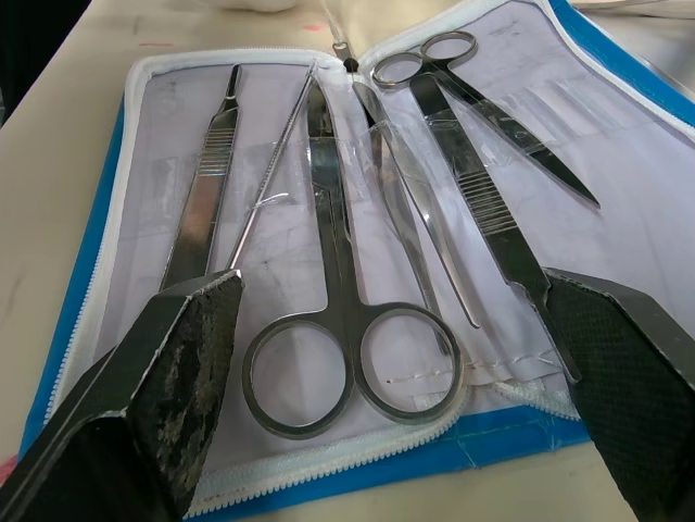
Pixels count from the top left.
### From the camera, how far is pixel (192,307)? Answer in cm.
7.0 centimetres

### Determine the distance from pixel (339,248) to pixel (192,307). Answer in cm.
4.3 centimetres

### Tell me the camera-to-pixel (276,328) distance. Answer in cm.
9.0 centimetres

